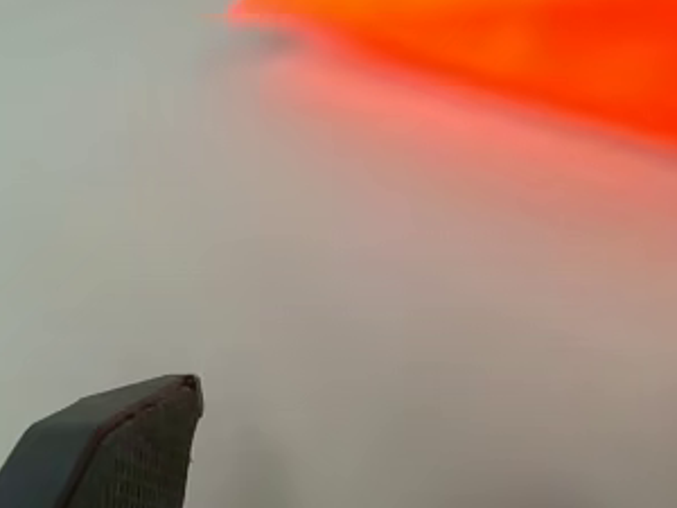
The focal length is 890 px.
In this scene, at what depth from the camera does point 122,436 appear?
7.8 cm

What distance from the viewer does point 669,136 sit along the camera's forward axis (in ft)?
0.569

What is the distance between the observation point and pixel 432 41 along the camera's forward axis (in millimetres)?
203

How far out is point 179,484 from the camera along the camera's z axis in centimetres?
9.4

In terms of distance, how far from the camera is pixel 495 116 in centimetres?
18.6

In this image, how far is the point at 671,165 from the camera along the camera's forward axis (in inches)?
6.60

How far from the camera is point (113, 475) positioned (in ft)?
0.248
